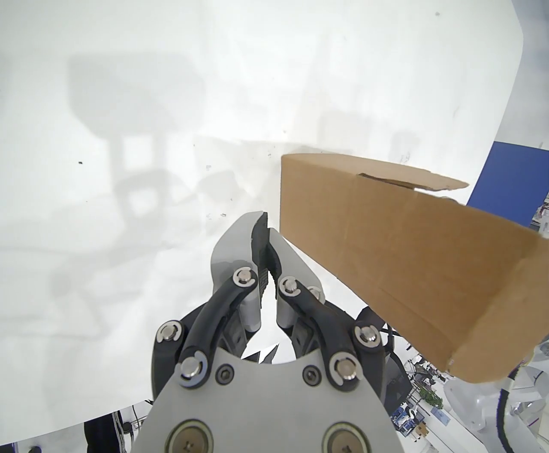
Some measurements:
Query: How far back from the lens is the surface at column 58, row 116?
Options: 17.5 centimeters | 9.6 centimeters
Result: 9.6 centimeters
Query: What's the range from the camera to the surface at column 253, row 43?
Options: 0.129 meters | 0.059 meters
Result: 0.129 meters
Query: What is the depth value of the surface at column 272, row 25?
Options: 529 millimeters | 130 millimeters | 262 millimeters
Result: 130 millimeters
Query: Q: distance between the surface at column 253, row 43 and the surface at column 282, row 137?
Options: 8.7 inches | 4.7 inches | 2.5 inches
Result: 2.5 inches
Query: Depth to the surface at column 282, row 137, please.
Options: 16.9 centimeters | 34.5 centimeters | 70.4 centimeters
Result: 16.9 centimeters
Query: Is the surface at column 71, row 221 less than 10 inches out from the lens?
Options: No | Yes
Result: Yes
